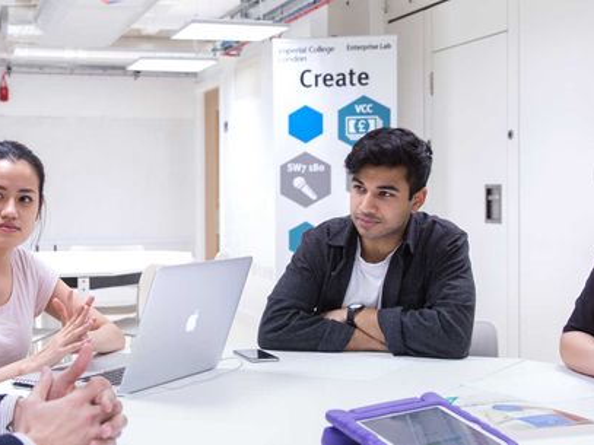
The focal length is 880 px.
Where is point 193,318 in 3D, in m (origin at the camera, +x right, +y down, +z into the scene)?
(-0.24, 0.22, 2.00)

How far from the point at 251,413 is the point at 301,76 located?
4109mm

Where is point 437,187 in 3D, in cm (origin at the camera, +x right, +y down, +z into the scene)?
(86, -22, 564)

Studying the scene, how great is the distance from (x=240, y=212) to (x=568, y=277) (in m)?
4.33

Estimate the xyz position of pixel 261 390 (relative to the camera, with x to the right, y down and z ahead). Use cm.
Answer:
(-8, 38, 200)

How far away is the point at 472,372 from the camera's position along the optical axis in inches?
88.0

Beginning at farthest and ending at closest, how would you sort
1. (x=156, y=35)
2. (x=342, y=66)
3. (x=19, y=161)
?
(x=156, y=35), (x=342, y=66), (x=19, y=161)

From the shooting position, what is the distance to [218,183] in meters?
9.89

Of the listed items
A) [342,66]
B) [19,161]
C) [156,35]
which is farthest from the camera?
[156,35]

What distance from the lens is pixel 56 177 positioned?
9.47 metres

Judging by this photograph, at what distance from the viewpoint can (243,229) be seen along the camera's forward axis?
851 centimetres

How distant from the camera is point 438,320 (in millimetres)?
2386

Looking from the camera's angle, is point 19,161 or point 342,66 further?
point 342,66

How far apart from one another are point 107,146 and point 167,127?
0.73 m

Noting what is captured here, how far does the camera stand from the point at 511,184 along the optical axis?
503cm

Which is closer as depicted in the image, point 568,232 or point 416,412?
point 416,412

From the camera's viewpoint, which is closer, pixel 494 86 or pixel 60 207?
pixel 494 86

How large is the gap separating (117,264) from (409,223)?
3408mm

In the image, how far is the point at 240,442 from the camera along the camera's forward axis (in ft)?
5.18

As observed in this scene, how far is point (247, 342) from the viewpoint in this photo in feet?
22.7

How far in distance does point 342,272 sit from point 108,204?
7.43m

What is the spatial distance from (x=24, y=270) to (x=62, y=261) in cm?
349

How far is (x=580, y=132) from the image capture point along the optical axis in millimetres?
4598
